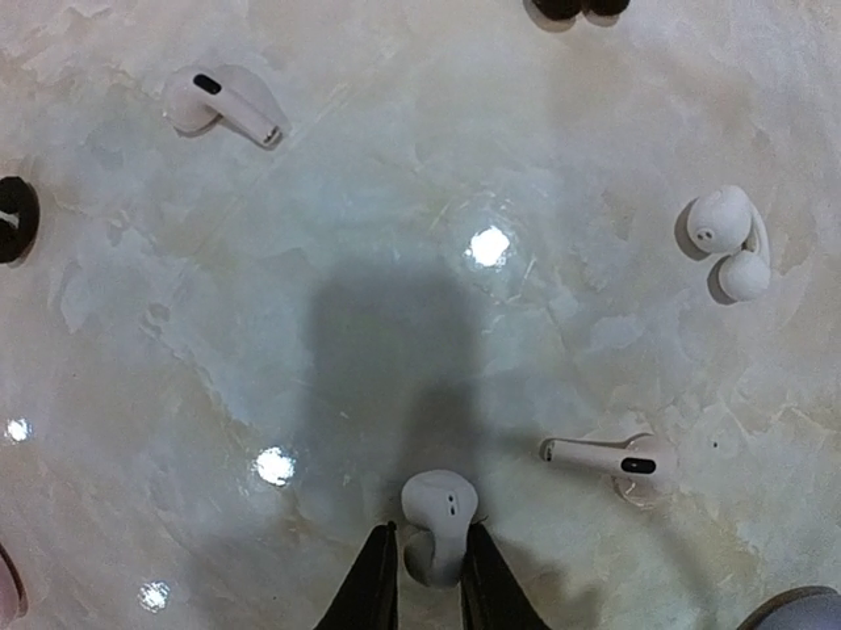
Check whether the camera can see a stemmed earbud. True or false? true
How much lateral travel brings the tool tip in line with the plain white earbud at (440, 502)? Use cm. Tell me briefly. That's 0.3 centimetres to the right.
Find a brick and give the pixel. I'd need a view that shows the brick, and this one doesn't.
